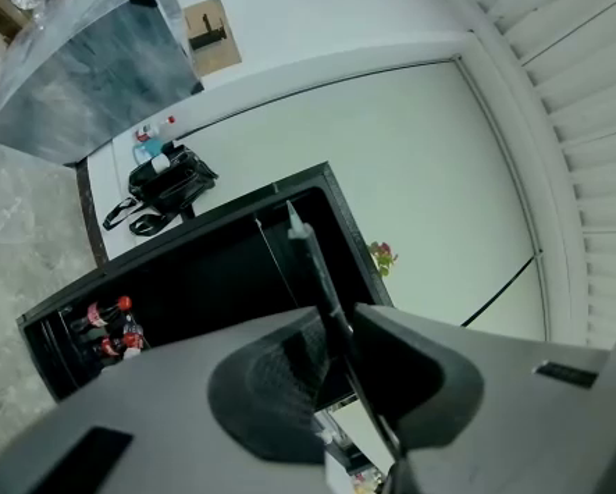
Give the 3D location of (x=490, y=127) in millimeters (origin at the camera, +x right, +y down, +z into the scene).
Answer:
(1380, -860, 1066)

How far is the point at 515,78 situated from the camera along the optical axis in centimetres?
73.7

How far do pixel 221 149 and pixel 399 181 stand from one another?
987 millimetres

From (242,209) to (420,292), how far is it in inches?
44.19

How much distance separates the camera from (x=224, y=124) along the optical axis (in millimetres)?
983

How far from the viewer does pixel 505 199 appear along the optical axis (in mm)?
1120

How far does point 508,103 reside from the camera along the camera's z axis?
882 mm

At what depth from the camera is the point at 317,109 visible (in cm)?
99.9

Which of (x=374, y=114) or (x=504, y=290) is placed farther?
(x=504, y=290)

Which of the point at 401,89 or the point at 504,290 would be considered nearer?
the point at 401,89

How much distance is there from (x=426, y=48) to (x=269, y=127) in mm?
1166

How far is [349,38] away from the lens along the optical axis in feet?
2.463

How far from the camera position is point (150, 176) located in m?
0.726

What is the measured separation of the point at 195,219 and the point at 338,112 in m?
1.019

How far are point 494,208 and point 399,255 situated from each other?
841 millimetres

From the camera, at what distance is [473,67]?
0.930m

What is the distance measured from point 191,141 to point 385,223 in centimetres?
115.0

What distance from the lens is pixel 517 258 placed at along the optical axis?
117.1cm

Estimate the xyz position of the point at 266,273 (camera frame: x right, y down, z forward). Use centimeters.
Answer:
(-13.1, 8.4, 67.1)

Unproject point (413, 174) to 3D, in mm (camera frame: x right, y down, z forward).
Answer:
(605, -403, 1054)

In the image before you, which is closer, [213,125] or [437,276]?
[213,125]
